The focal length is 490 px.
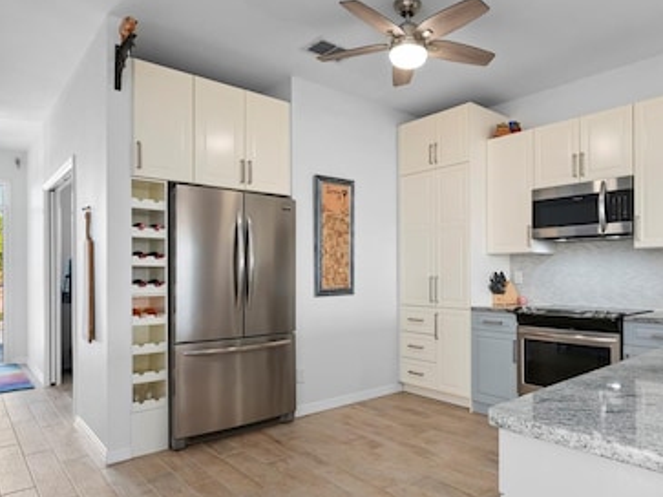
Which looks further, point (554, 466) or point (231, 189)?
point (231, 189)

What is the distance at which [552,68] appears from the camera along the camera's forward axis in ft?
12.2

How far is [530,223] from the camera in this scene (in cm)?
381

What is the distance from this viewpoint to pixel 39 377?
5.55 m

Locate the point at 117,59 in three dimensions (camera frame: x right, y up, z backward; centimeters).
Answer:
(-125, 112, -321)

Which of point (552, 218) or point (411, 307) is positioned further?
point (411, 307)

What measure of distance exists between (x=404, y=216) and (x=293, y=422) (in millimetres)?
2089

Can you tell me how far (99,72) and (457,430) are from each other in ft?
11.1

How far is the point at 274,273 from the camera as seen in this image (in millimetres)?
3766

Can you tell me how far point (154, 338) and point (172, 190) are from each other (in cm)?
103

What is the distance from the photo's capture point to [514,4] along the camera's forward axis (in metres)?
2.87

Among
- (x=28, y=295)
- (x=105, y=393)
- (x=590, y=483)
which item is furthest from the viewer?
(x=28, y=295)

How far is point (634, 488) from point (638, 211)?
2.98 metres

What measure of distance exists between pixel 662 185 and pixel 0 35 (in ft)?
14.7

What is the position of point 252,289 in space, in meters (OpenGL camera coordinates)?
(-0.54, -0.31, -3.65)

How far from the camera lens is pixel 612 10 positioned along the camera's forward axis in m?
2.86

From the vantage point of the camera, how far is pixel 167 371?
11.0ft

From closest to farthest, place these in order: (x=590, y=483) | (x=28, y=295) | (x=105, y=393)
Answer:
(x=590, y=483) → (x=105, y=393) → (x=28, y=295)

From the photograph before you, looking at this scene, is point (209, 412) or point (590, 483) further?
point (209, 412)

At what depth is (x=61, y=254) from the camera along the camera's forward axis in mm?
5344

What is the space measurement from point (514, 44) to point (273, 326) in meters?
2.64

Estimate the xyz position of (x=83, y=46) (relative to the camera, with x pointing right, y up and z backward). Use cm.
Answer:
(-167, 138, -373)

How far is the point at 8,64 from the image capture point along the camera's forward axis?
13.4 ft
